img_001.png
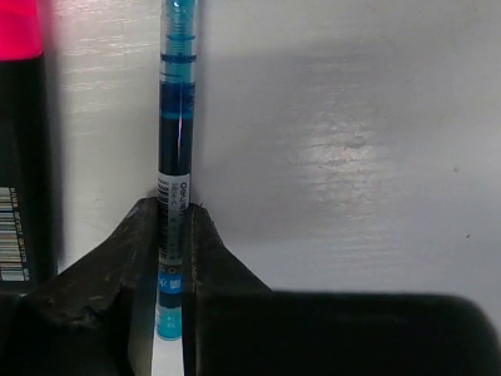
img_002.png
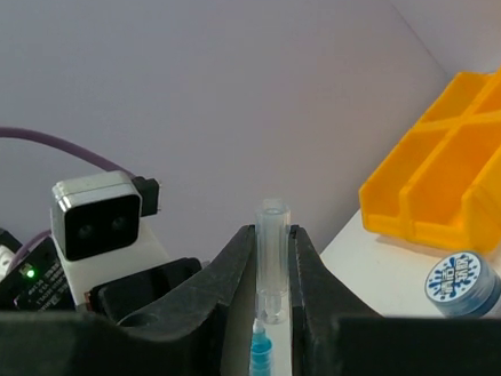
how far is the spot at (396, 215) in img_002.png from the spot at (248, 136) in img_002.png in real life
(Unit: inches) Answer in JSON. {"estimate_in": 11.8}
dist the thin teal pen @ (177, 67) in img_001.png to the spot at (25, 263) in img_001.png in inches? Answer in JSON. {"estimate_in": 2.8}
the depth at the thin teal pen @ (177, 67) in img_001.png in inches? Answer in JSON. {"estimate_in": 4.9}
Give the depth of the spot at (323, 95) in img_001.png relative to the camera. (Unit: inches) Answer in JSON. {"estimate_in": 5.5}
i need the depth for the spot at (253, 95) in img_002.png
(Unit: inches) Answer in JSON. {"estimate_in": 32.3}
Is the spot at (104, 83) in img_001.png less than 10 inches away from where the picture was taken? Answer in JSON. {"estimate": true}
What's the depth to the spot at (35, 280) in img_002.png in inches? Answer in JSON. {"estimate_in": 11.6}
